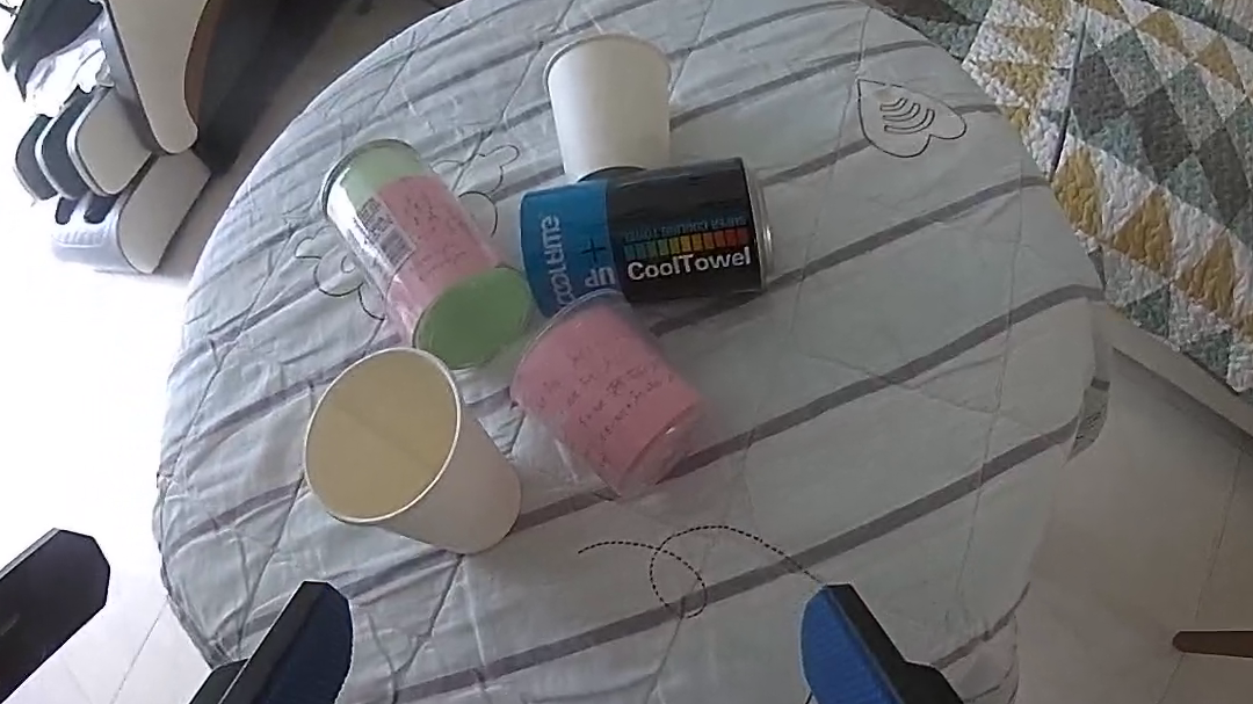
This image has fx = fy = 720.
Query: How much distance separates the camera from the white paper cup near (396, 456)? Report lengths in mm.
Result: Approx. 286 mm
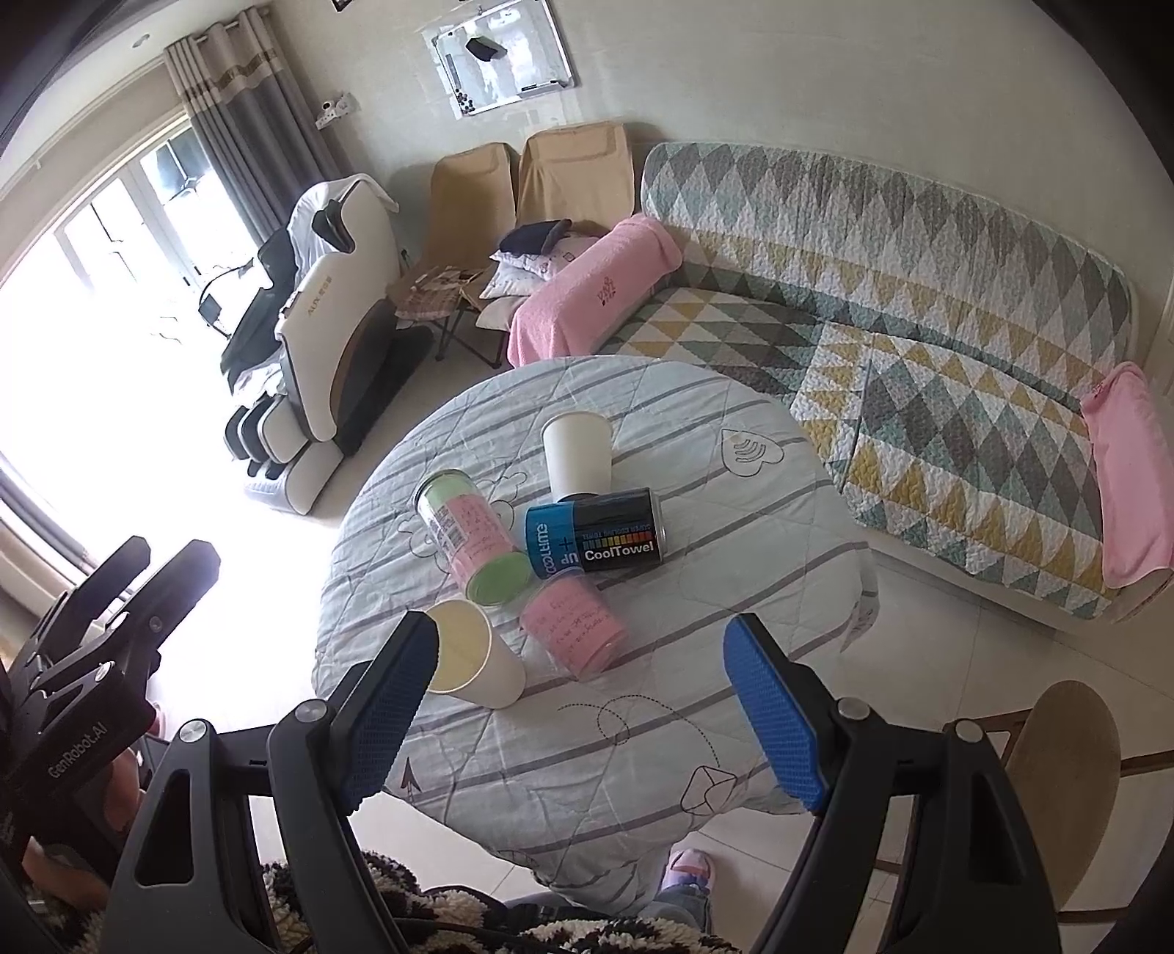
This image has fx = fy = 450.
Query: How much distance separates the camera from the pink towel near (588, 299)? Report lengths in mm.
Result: Approx. 1031 mm
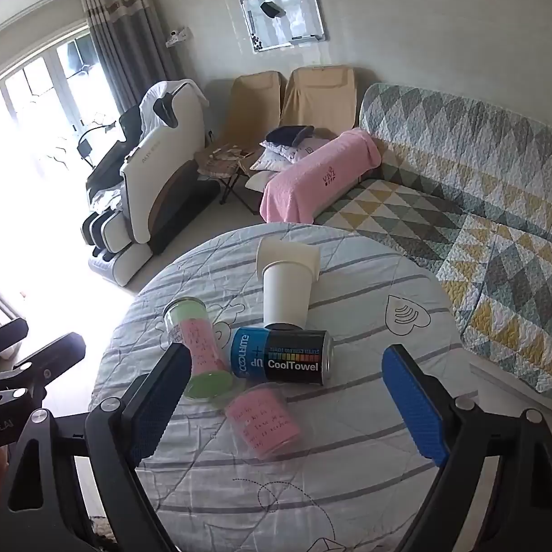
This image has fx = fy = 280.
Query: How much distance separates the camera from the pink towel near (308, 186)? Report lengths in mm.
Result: Approx. 972 mm
